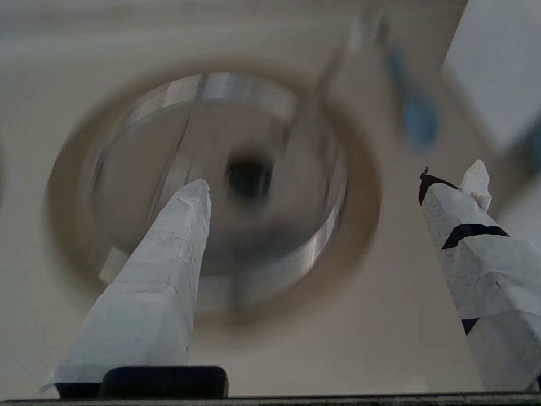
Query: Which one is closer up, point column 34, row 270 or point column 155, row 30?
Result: point column 34, row 270
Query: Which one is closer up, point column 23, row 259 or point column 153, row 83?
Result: point column 23, row 259
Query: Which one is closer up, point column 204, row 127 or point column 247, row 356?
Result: point column 247, row 356
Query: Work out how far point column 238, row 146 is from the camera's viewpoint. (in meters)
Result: approx. 0.368 m
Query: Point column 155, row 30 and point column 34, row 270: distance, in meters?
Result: approx. 0.291 m
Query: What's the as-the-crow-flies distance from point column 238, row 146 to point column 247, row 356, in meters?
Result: approx. 0.197 m
